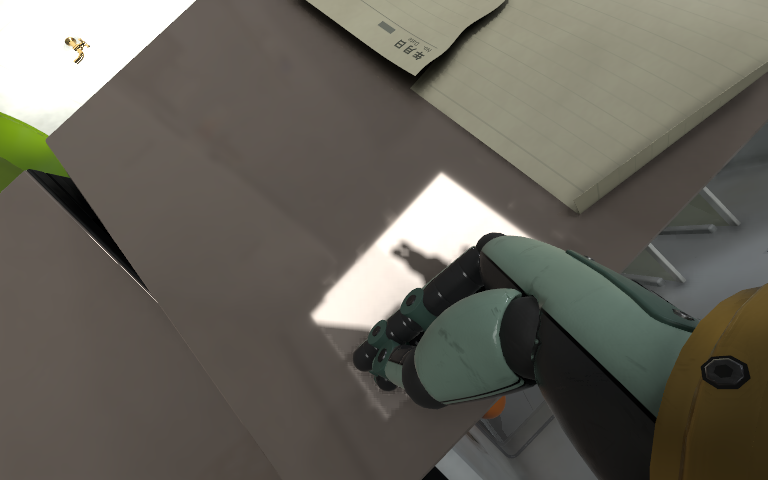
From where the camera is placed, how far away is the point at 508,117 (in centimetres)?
17.0

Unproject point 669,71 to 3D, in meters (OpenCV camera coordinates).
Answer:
(0.131, -0.077, 0.148)

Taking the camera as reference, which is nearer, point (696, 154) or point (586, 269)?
point (586, 269)

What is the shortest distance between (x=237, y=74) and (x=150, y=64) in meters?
0.07

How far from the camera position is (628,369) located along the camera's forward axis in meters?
0.05

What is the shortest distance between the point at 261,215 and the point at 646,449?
0.18m

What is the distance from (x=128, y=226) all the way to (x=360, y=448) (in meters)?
0.19

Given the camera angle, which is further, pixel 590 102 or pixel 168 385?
pixel 168 385

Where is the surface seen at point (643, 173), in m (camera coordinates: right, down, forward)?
(0.128, -0.033, 0.159)

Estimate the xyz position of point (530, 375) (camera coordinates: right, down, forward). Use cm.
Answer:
(3.2, 3.0, 7.2)

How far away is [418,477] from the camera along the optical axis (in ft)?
0.48

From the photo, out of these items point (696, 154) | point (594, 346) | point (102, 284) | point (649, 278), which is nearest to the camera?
point (594, 346)

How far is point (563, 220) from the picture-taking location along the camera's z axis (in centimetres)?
16.0

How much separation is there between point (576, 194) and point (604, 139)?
29 millimetres

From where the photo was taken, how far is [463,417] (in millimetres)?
149

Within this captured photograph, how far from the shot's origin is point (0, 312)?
0.711ft

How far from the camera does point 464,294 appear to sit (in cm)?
12.2

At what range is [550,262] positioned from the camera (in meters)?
0.08

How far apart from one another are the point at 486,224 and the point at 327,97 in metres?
0.12

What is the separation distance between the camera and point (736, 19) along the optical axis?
14.3 centimetres

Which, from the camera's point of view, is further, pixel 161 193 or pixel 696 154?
pixel 161 193

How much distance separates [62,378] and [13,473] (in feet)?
0.23

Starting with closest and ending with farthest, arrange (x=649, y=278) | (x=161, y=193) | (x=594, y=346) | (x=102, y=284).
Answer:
(x=594, y=346) → (x=161, y=193) → (x=102, y=284) → (x=649, y=278)
